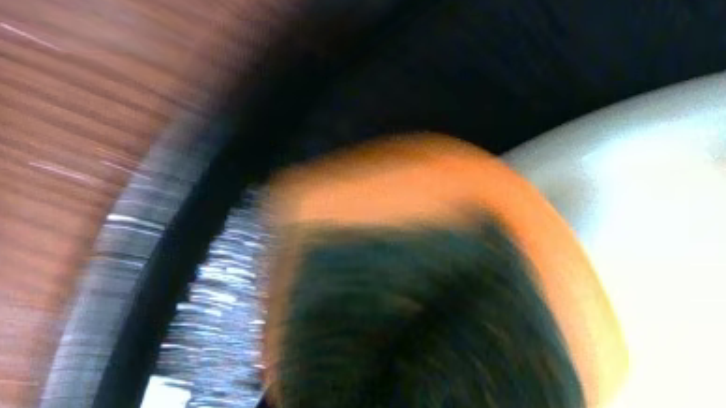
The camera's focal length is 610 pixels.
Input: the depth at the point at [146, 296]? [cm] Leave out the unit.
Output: 11.9
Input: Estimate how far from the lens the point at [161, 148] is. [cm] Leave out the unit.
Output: 11.3
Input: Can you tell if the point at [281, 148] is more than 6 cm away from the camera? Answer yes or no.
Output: Yes.
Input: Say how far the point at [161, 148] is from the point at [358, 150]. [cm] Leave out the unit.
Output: 3.7
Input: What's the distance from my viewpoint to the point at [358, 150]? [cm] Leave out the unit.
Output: 11.0
